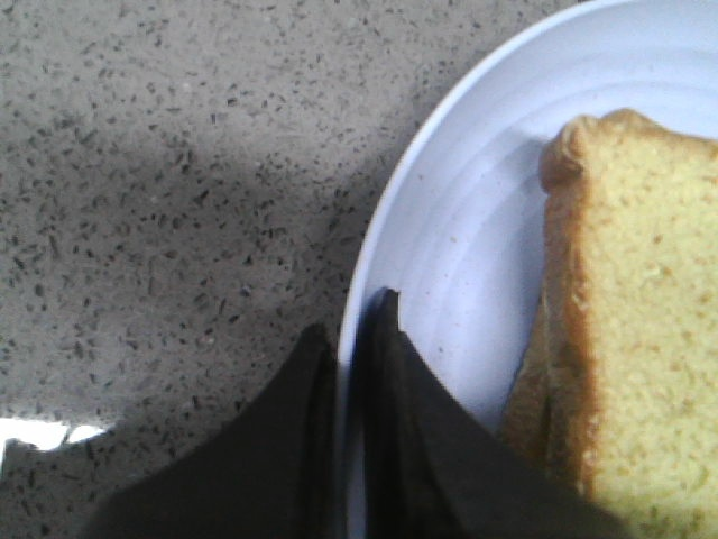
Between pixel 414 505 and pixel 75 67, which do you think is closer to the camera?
pixel 414 505

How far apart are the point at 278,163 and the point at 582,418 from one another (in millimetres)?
94

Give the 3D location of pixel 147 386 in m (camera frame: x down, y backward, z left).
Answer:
(0.032, -0.127, 0.048)

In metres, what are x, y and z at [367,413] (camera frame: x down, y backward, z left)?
(0.033, -0.109, -0.002)

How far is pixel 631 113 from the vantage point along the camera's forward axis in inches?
5.51

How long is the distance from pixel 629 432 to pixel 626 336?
0.02 m

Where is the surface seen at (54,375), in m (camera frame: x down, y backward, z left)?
(0.028, -0.123, 0.067)

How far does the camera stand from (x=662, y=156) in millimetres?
138

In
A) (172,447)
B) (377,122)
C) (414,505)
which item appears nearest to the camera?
(414,505)

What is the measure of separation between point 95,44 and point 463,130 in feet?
0.31

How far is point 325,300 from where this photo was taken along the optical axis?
13.9 cm

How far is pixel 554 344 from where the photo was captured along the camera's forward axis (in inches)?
5.32

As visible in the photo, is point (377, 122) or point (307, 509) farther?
point (377, 122)

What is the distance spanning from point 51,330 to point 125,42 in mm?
71

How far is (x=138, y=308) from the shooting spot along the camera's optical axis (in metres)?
0.13

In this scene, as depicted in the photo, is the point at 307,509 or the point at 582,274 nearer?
the point at 307,509

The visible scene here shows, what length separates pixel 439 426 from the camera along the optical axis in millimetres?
78

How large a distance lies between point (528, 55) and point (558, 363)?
0.249ft

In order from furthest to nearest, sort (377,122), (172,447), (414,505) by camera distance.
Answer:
(377,122), (172,447), (414,505)

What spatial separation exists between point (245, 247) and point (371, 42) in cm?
6.7

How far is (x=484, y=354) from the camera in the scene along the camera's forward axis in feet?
0.48

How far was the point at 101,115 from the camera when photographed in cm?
13.4

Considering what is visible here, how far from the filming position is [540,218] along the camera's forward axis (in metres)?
0.16
